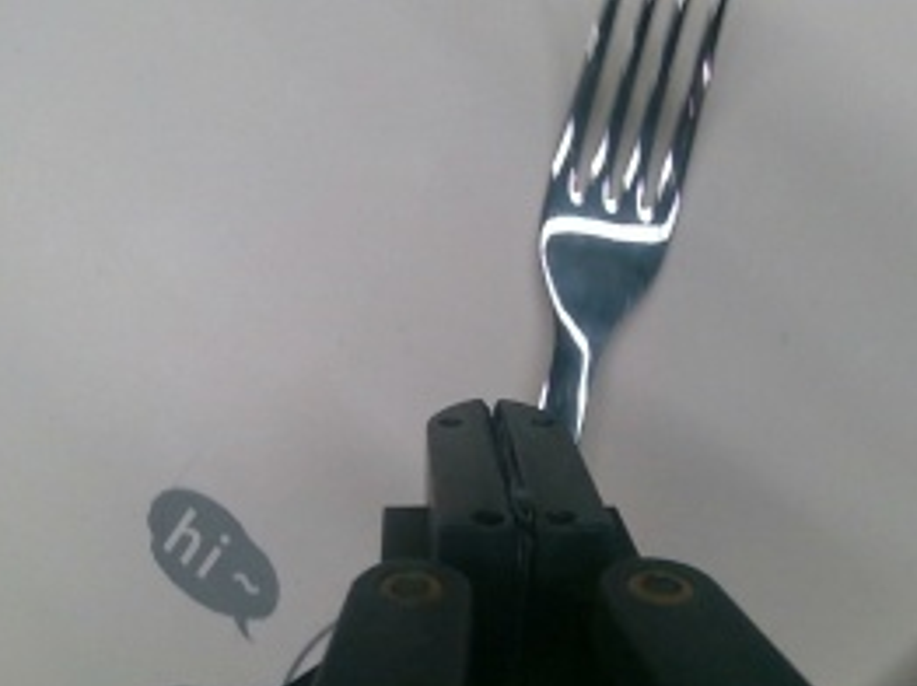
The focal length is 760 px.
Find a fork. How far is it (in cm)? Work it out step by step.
Pixel: (610, 215)
Edges: (546, 193), (673, 222)
Apparent size = √((673 - 546)² + (222 - 193)²) = 130 px
Actual size ≈ 2.4 cm
Depth = focal length × actual size / apparent size = 760 × 2.4 / 130 = 14.0 cm
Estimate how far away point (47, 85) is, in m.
0.156
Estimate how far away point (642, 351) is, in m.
0.144
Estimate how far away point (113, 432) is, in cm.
15.6
